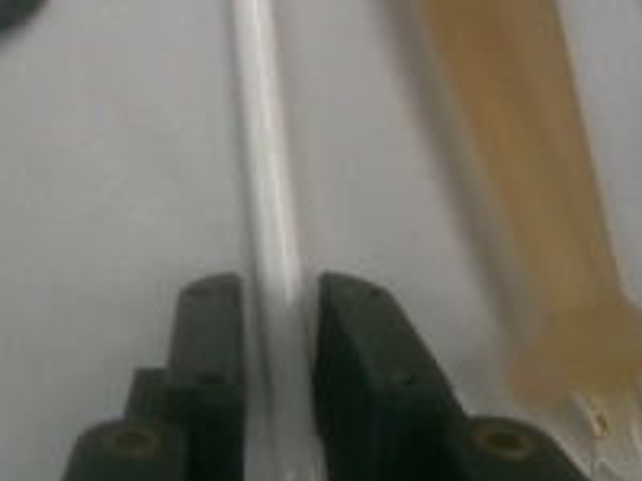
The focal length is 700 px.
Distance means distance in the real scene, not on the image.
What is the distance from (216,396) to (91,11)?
0.071m

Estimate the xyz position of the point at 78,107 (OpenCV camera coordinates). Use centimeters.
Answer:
(-3.9, -2.1, 10.8)

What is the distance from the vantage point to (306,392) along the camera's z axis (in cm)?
9.6

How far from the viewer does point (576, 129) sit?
104 mm

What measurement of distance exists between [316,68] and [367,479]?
0.219 ft

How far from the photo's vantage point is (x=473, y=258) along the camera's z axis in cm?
11.6

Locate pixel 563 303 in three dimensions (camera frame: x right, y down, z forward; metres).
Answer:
(0.034, 0.009, 0.104)

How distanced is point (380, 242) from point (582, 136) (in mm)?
32

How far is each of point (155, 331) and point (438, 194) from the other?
5.0cm

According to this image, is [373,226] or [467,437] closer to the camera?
[467,437]

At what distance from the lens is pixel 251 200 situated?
111 mm

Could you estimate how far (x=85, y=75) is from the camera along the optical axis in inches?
4.28

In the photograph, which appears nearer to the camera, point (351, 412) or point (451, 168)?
point (351, 412)

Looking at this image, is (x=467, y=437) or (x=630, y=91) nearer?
(x=467, y=437)

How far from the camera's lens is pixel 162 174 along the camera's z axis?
110mm

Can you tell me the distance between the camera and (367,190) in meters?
0.114

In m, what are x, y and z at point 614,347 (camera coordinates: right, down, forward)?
(0.040, 0.015, 0.102)

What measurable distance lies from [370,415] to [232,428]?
1.4 cm

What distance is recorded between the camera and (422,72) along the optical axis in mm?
116

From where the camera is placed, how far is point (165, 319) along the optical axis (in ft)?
0.356

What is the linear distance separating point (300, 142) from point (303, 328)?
0.031 meters
